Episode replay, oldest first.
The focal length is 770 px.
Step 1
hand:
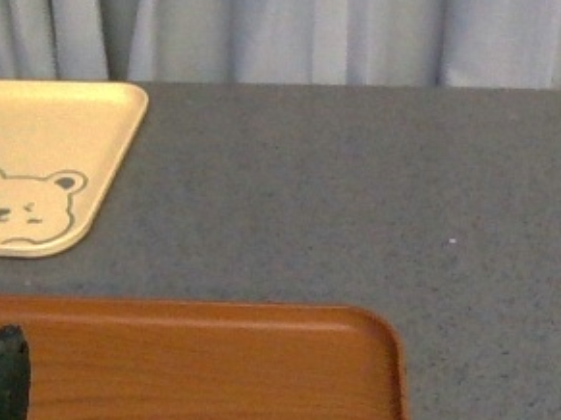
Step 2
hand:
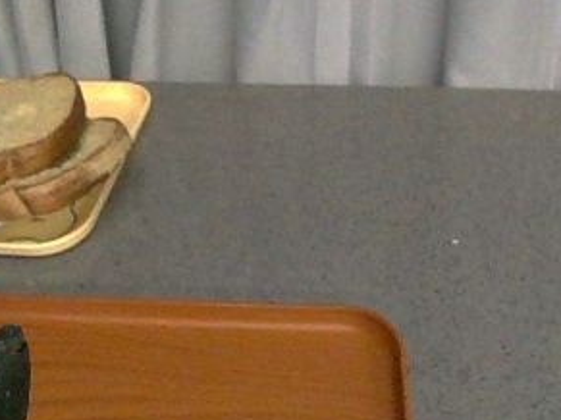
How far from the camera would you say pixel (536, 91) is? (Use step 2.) 67.0 centimeters.
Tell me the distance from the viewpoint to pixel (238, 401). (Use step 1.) 39.8 centimeters.
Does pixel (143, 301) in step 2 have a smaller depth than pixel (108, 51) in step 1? Yes.
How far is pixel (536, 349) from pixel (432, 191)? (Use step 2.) 15.8 centimeters.
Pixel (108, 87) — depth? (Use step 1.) 66.7 centimeters.
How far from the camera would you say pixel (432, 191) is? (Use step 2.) 55.2 centimeters.
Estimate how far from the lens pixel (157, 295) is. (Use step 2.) 46.9 centimeters.
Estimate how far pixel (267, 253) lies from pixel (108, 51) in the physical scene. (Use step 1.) 30.3 centimeters.
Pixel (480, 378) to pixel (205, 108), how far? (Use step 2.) 34.9 centimeters.
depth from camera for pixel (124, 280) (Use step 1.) 48.0 centimeters.
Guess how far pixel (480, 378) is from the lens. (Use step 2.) 41.0 centimeters.
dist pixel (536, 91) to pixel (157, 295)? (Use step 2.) 39.4 centimeters.
